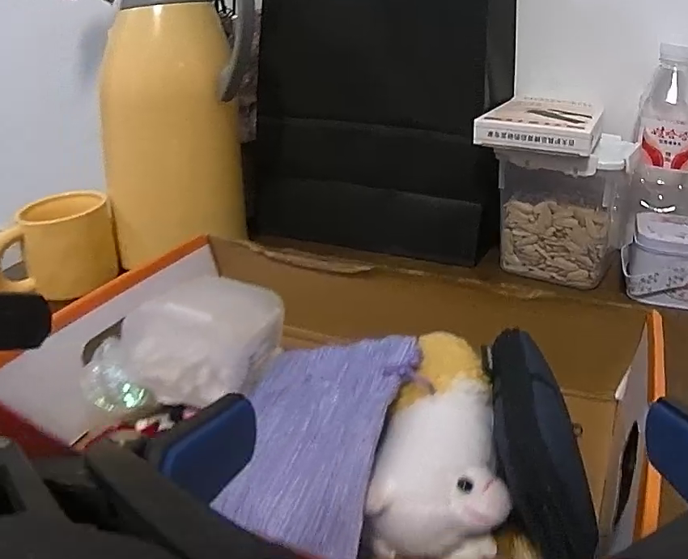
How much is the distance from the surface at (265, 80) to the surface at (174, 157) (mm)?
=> 150 mm.
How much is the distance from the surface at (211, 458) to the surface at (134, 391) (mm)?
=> 215 mm.
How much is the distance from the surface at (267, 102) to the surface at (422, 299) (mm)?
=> 332 mm.
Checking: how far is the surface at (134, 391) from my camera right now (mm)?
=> 311 mm.
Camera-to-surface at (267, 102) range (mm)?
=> 618 mm.
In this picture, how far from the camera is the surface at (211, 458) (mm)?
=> 116 mm.
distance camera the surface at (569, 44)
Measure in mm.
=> 550 mm.
